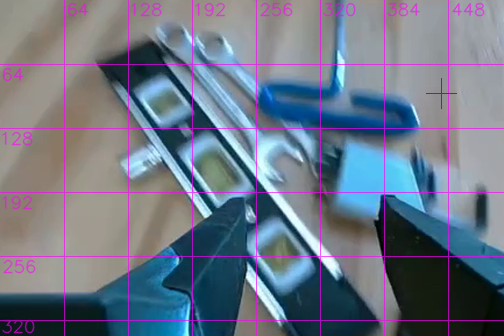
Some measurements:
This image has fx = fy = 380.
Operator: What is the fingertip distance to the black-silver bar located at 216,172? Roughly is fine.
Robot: 111mm
